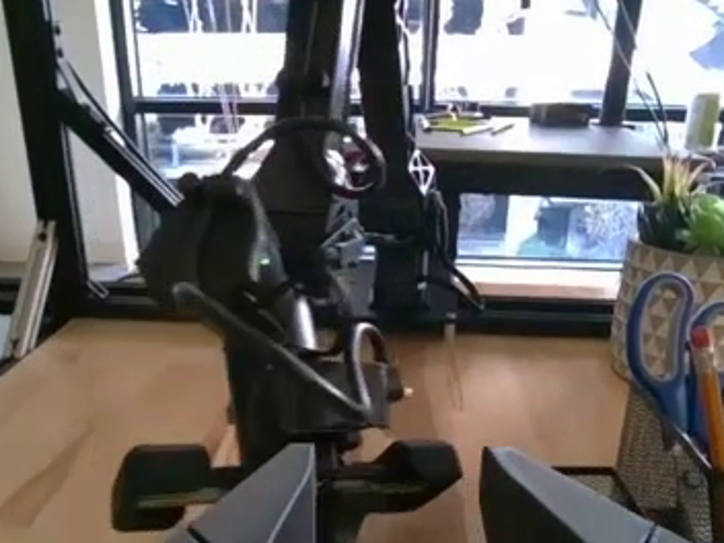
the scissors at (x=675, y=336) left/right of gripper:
right
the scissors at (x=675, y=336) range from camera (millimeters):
368
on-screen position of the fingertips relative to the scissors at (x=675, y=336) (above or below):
below
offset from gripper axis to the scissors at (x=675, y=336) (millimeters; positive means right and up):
172, -63
